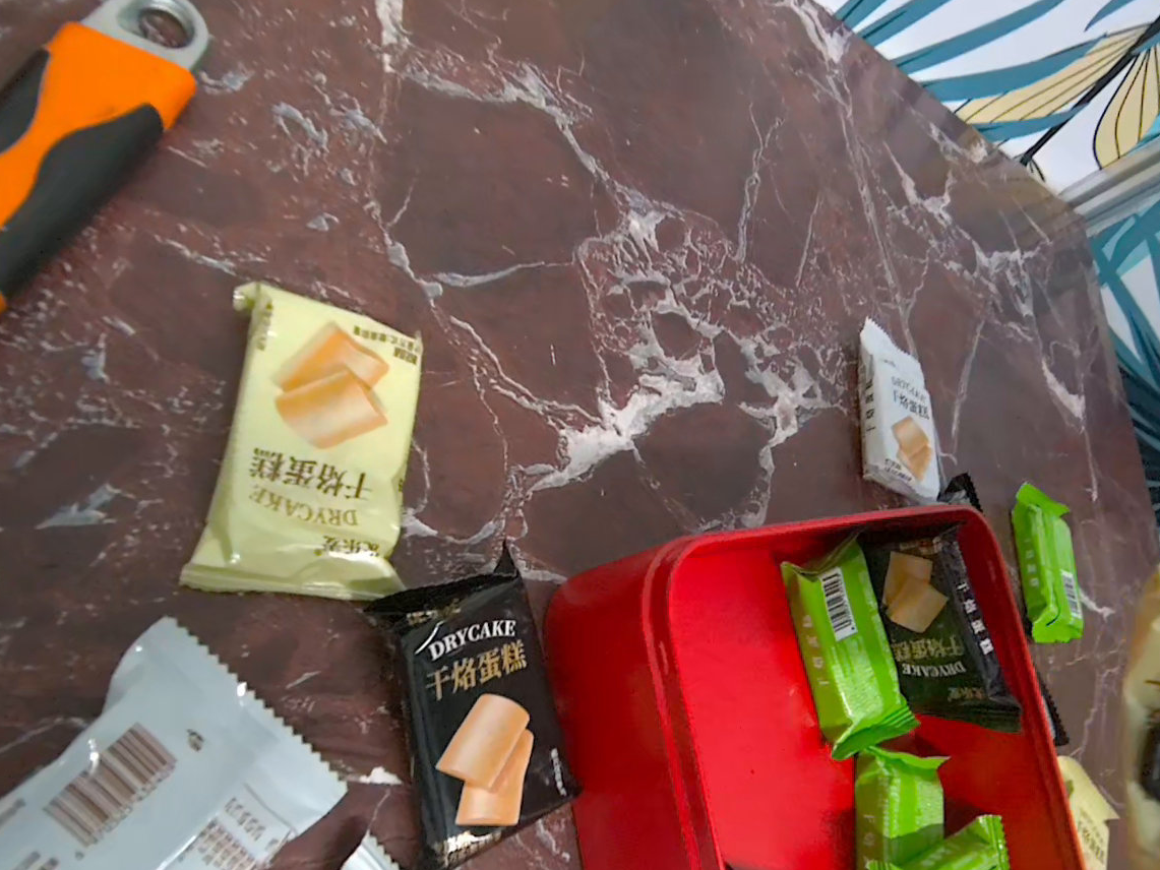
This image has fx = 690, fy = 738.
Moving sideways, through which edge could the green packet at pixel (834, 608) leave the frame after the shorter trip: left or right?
right
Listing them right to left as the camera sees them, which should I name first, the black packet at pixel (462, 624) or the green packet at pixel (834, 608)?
the green packet
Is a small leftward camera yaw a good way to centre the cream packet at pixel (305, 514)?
yes
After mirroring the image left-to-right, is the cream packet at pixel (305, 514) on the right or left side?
right
